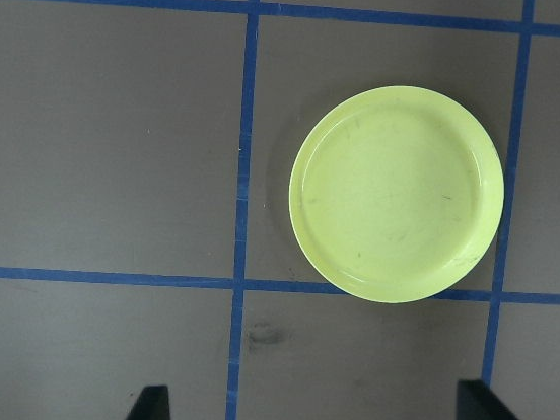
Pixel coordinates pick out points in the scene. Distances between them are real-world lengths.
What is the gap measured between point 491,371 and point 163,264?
1.060ft

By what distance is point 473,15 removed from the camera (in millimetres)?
405

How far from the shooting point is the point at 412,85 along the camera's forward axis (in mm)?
410

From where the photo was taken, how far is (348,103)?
398mm

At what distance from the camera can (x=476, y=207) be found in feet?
1.37

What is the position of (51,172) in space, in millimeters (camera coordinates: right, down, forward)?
(-198, -32, 405)

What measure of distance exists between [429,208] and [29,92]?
36.0 centimetres

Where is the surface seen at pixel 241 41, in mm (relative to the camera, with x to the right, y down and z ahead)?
(-32, -143, 400)

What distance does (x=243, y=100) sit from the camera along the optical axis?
0.41 meters

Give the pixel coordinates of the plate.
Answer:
(396, 192)

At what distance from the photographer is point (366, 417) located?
44.4cm

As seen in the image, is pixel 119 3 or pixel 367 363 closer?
pixel 119 3

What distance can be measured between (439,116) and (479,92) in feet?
0.14

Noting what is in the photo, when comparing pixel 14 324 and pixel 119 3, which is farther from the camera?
pixel 14 324

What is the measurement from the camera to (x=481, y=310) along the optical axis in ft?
1.43

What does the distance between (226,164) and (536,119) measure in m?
0.28

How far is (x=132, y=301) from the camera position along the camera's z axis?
421 millimetres

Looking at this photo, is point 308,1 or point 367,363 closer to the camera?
point 308,1
